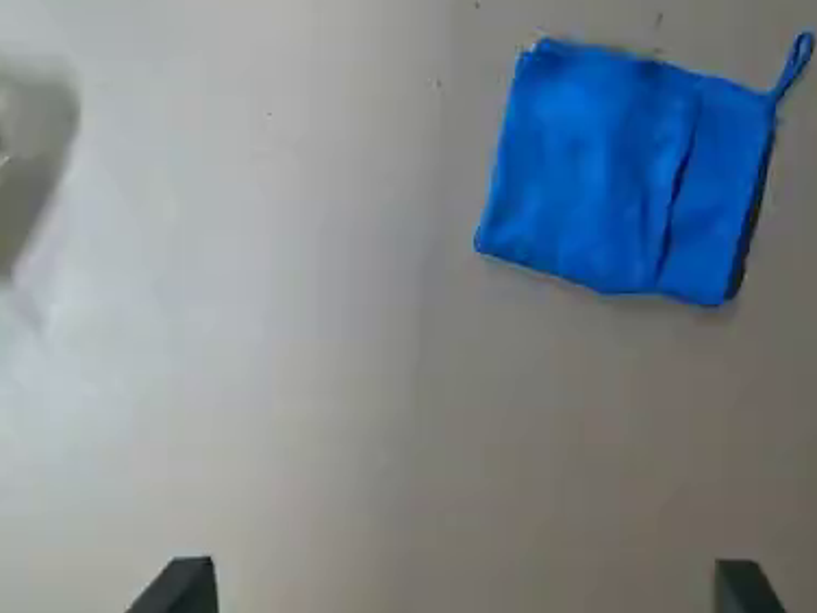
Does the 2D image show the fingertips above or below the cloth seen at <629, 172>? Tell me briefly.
The fingertips appear below the cloth seen at <629, 172> in the 2D image.

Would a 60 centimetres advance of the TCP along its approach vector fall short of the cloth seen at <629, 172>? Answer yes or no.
no

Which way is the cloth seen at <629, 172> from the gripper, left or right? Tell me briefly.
Relative to the gripper, the cloth seen at <629, 172> is on the right.

